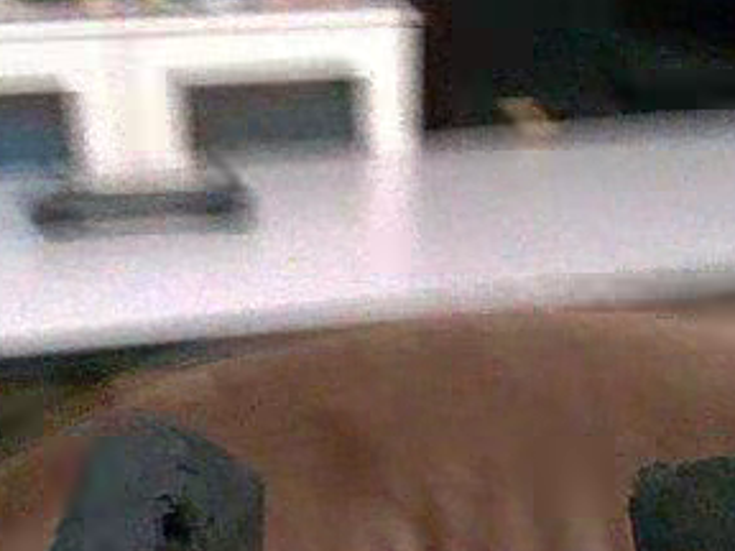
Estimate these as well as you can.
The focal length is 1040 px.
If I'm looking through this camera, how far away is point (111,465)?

approximately 3.2 inches

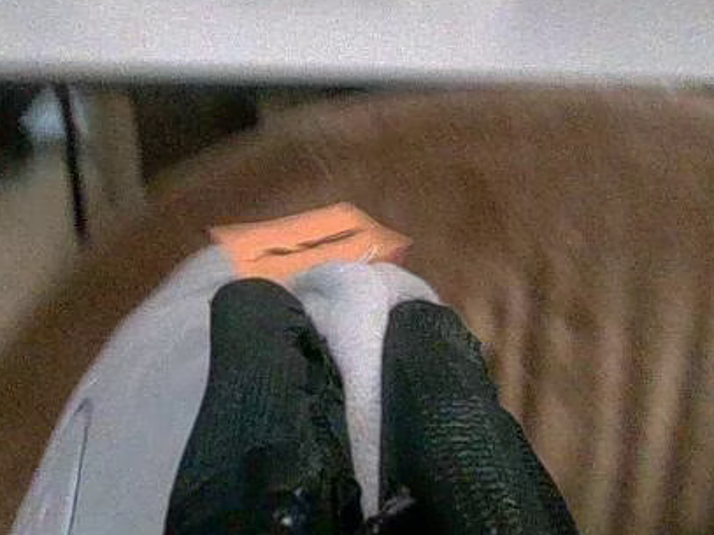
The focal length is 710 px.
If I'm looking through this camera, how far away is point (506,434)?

approximately 2.7 inches

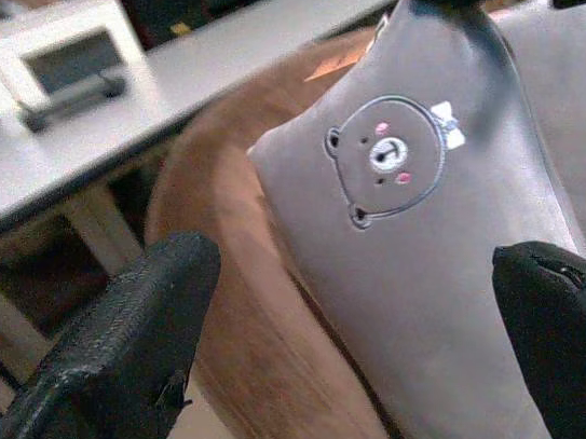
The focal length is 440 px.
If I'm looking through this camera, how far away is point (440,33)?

approximately 10.8 inches

